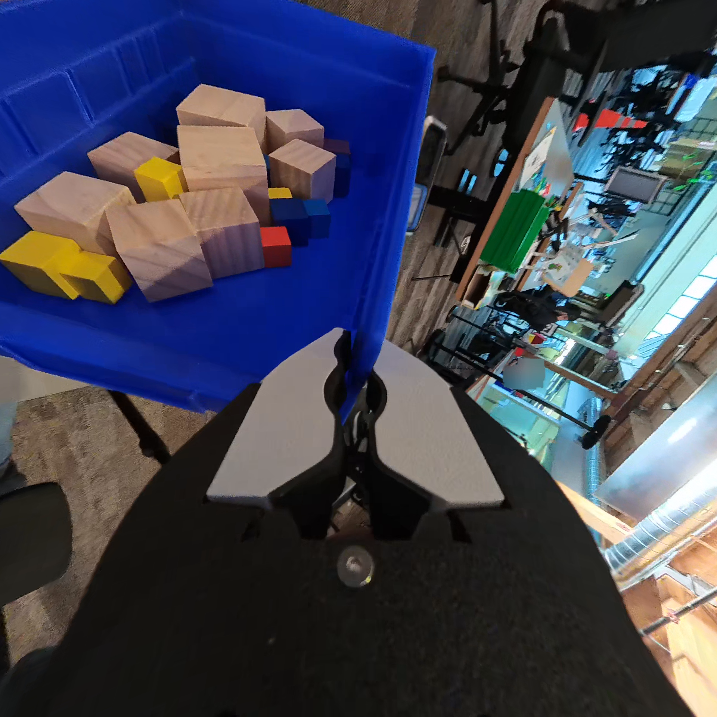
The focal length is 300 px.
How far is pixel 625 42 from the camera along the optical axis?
1.28m

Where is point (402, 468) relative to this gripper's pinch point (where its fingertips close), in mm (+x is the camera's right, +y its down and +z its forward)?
(11, 35, -74)

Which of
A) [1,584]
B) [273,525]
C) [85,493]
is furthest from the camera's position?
[85,493]

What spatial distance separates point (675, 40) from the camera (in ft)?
4.20

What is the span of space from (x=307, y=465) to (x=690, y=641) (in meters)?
4.16

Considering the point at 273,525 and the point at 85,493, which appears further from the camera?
the point at 85,493

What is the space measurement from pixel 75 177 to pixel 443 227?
8.468 ft

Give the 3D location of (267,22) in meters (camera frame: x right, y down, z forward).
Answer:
(-0.070, -0.259, 0.232)

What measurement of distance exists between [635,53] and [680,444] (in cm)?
328.6

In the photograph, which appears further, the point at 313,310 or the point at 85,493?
the point at 85,493

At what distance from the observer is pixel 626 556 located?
9.713ft

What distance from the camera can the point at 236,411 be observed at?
0.08m

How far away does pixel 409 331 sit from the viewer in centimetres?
304.6

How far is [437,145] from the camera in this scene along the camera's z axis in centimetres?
123.1

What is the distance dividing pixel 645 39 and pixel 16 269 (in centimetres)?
221.2

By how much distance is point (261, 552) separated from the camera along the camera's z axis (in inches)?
2.00

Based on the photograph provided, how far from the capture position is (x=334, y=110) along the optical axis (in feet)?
0.88

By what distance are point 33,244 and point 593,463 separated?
6.51 m

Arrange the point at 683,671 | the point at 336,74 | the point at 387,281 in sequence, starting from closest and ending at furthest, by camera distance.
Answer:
the point at 387,281, the point at 336,74, the point at 683,671

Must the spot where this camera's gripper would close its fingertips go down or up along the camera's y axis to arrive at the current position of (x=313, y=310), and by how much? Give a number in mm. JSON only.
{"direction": "up", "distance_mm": 24}

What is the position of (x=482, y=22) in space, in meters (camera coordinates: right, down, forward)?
(0.660, -1.783, 1.598)

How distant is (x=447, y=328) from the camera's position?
3994mm

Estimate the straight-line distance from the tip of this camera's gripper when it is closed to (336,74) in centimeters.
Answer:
24.7

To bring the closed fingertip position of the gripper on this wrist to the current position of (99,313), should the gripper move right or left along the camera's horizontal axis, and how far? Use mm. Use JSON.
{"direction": "left", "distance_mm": 153}

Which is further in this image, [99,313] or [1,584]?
[1,584]

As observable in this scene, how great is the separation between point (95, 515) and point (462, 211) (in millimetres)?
2129

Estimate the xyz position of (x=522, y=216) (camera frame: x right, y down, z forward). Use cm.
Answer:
(62.9, -54.5, 115.4)
